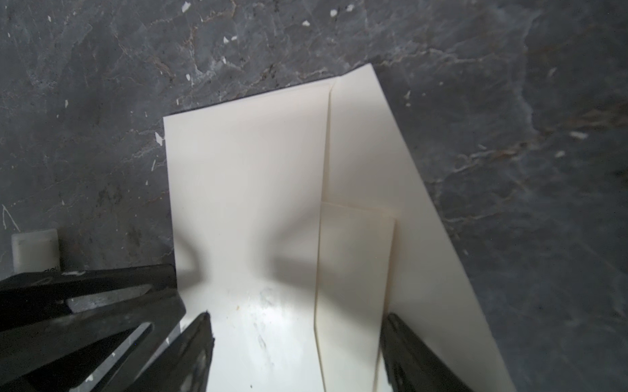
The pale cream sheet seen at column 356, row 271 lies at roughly one hundred seven millimetres from the camera.
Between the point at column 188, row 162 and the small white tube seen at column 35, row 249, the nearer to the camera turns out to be the point at column 188, row 162.
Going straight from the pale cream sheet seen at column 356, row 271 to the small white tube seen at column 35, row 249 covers two hundred fifty-one millimetres.
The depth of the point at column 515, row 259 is ninety-one millimetres.
